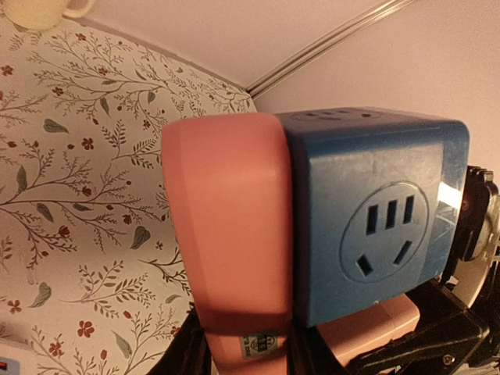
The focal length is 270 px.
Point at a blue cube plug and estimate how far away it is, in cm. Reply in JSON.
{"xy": [379, 175], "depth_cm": 6.1}
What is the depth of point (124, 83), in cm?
35.4
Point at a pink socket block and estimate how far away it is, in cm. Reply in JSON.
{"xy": [228, 173], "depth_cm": 6.0}
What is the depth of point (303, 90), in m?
0.708
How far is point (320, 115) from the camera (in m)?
0.080
